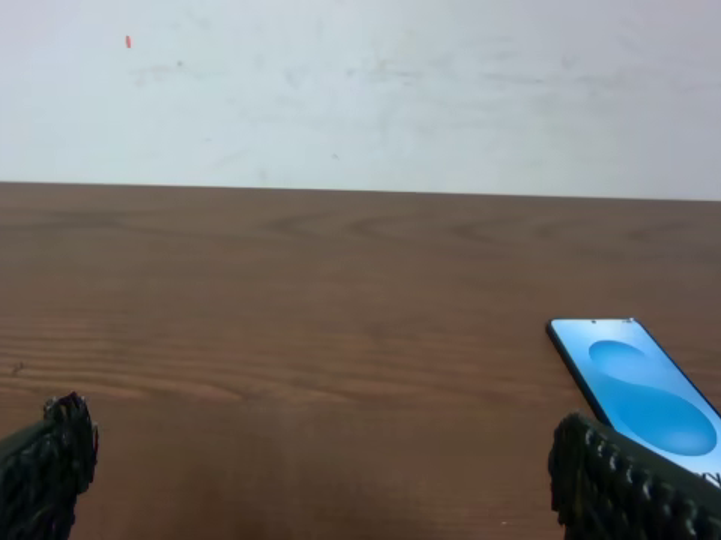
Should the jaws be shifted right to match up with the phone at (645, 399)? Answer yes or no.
yes

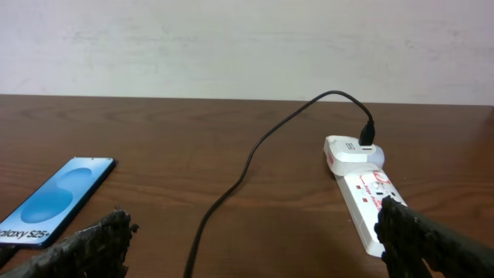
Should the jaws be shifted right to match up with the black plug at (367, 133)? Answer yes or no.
yes

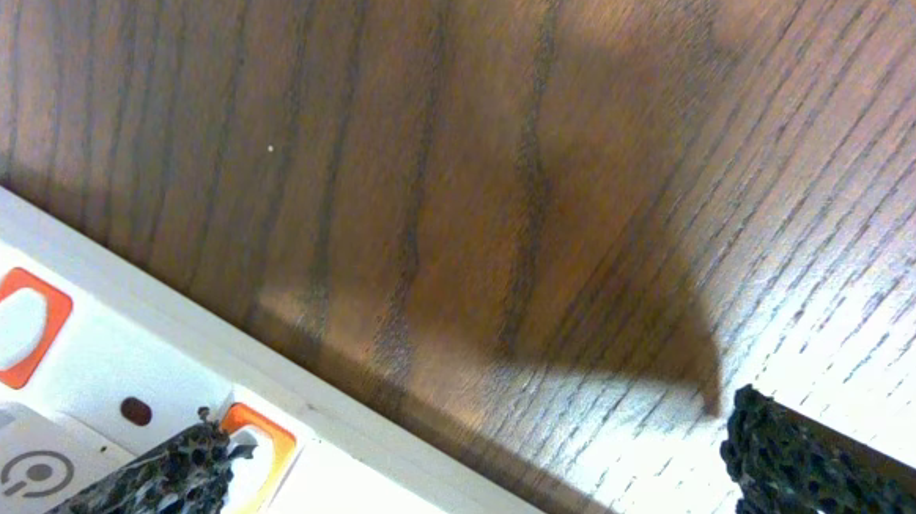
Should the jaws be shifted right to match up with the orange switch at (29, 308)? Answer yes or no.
no

